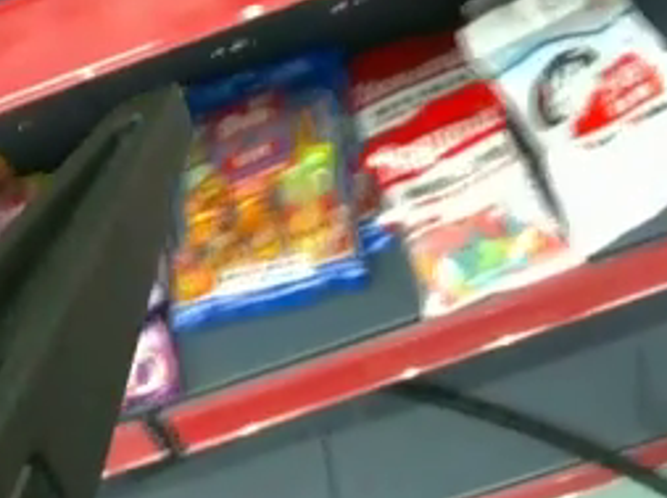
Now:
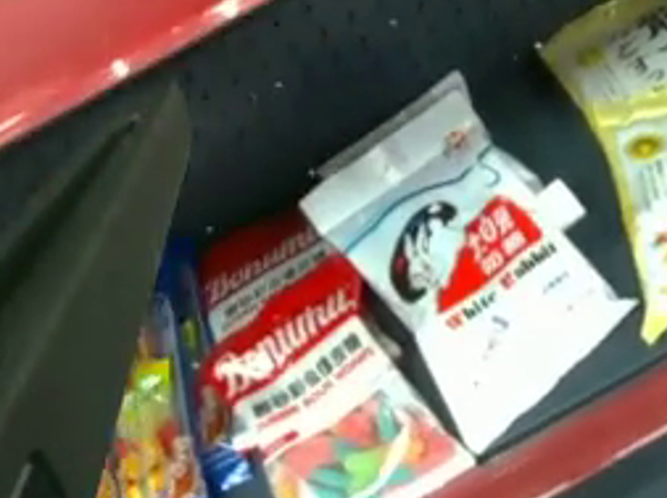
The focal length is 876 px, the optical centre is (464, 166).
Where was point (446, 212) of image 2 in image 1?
[585, 57]
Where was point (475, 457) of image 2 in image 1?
[587, 256]
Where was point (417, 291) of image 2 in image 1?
[553, 119]
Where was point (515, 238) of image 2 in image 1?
[642, 88]
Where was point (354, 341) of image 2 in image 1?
[496, 151]
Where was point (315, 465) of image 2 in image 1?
[453, 244]
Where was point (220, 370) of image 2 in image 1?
[372, 159]
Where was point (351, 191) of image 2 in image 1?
[501, 27]
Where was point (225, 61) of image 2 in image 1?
out of view
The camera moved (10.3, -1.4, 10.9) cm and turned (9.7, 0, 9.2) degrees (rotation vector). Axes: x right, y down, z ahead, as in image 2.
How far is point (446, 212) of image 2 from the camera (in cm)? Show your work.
Match in image 1: (585, 57)
Lens distortion: small
Without the rotation = (585, 57) rotated by (-9.7, 0, -9.2) degrees = (577, 187)
Parallax in x = 577 - 446 = 131 px
Pixels from centre = 577 - 464 = 113 px
Depth = (focal length × move right - pixels from centre × move ahead) / parallax = (876 × 10.3 - 113 × 10.9) / 131 = (9022.8 - 1231.7) / 131 = 7791.1 / 131 = 59.5 cm
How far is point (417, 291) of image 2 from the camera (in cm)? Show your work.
Match in image 1: (553, 119)
Lens distortion: small
Without the rotation = (553, 119) rotated by (-9.7, 0, -9.2) degrees = (557, 253)
Parallax in x = 557 - 417 = 140 px
Pixels from centre = 557 - 464 = 93 px
Depth = (focal length × move right - pixels from centre × move ahead) / parallax = (876 × 10.3 - 93 × 10.9) / 140 = (9022.8 - 1013.7) / 140 = 8009.1 / 140 = 57.2 cm
